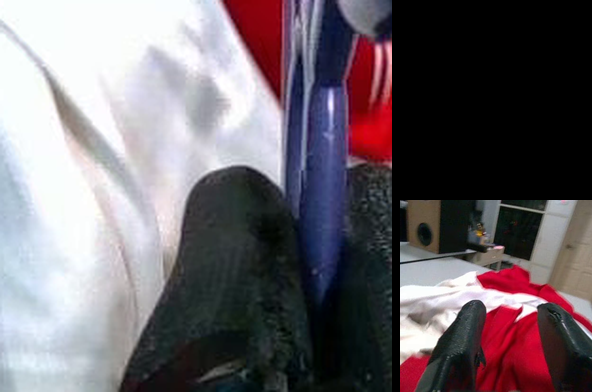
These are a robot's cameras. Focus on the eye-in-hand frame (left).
Looking at this photo, what's the depth of point [65, 137]? (Unit: metres) Roughly is fine. Leave out the unit.
0.26
Point [160, 224] is how far from the camera? (Unit: metres) Roughly is fine. Leave out the unit.
0.27
please estimate depth for point [8, 171]
(Unit: metres) Roughly is fine. Leave out the unit.
0.26
distance from camera to point [143, 104]? (Unit: metres) Roughly is fine. Leave out the unit.
0.28
Estimate how far point [104, 342] lies from point [65, 137] in the physical scene. (Unit: metres) Roughly is fine. Leave out the unit.
0.07
Guess how far point [40, 300] is from the lens. (Unit: metres) Roughly is fine. Leave out the unit.
0.25
For this image, determine the depth of point [123, 307]. (Unit: metres) Roughly is fine. Leave out the unit.
0.26
